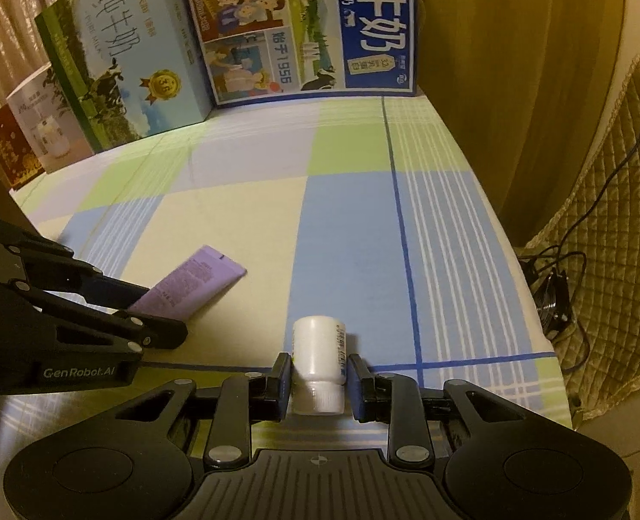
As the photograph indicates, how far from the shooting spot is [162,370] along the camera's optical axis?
0.173m

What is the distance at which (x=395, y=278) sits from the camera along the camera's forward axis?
0.198 m

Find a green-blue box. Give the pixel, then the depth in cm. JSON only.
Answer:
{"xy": [122, 75], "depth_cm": 31.0}

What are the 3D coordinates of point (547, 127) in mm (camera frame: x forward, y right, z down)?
(484, 456, -278)

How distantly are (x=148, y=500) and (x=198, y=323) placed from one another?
0.536 ft

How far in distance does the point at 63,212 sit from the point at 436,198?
0.430m

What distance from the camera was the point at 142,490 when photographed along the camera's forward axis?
0.126 ft

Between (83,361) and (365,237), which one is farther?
(365,237)

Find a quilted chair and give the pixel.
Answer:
(610,203)

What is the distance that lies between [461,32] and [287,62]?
0.281m

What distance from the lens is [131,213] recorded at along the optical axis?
11.00 inches

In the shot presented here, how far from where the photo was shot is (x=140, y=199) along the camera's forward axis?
11.48 inches

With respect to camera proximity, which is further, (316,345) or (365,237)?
(365,237)

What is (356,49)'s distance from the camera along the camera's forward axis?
33.5 centimetres

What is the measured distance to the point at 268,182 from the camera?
0.276 metres

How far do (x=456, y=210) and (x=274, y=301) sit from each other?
0.154m

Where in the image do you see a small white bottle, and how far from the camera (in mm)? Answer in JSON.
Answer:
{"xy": [319, 353], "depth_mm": 130}

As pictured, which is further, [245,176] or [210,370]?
[245,176]

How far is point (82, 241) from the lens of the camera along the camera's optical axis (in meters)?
0.265

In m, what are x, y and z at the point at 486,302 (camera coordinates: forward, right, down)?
(0.180, 0.104, 0.025)

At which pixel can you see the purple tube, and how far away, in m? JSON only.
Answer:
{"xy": [195, 284], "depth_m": 0.200}
